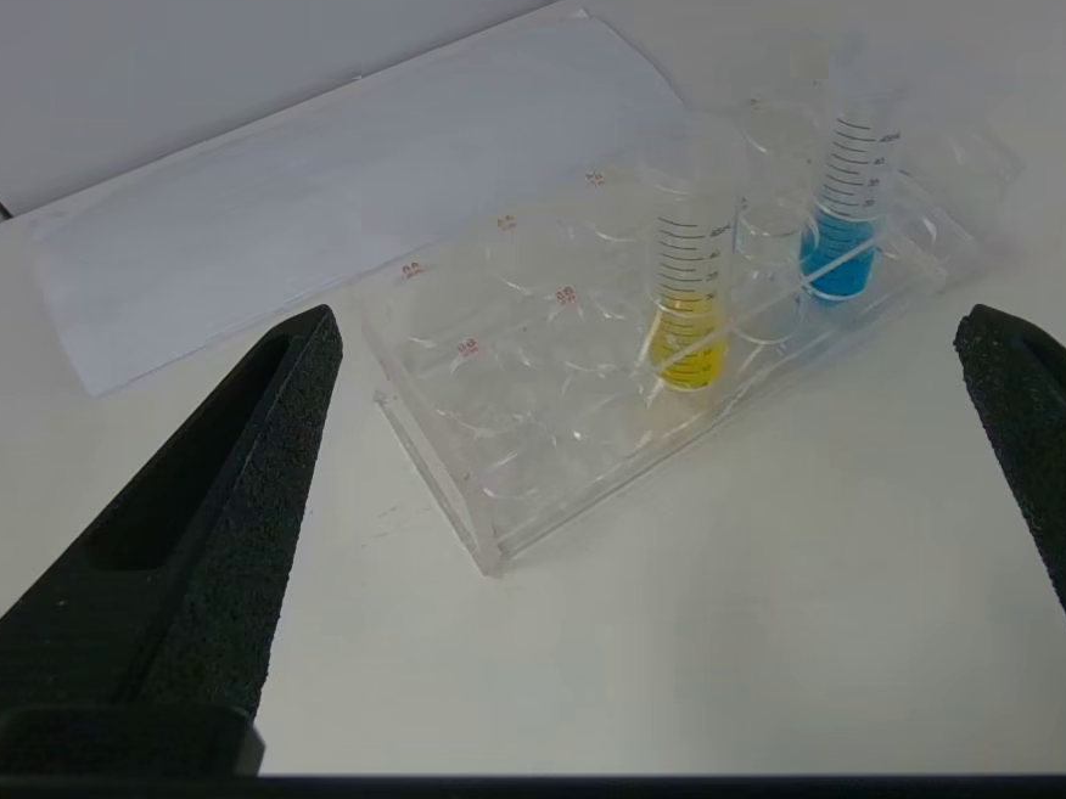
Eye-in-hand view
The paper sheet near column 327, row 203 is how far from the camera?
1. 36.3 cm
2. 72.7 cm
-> 1. 36.3 cm
